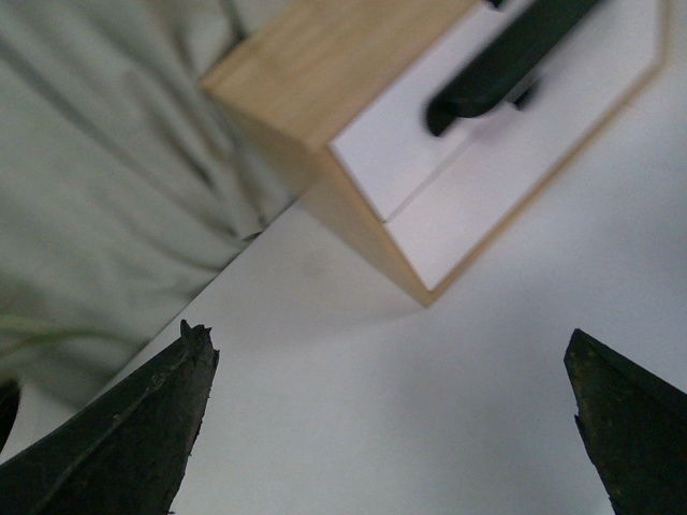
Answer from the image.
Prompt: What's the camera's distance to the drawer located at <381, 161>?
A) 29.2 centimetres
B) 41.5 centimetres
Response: A

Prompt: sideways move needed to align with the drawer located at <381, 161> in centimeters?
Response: 1.8 centimetres right.

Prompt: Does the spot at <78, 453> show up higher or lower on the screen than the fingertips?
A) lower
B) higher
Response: A

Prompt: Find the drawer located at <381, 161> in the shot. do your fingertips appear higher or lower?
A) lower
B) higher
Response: A

